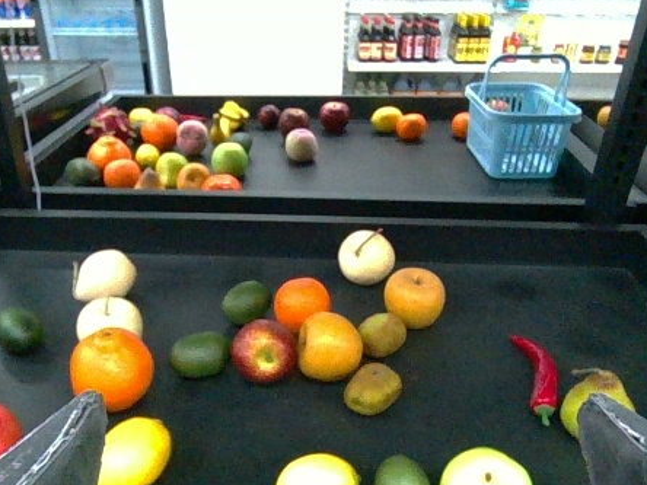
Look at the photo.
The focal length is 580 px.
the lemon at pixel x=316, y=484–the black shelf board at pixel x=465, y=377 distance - 28.1 cm.
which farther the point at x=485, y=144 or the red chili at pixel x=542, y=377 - The point at x=485, y=144.
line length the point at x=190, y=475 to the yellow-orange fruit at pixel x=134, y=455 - 7.0 cm.
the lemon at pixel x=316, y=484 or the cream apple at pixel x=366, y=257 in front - The lemon.
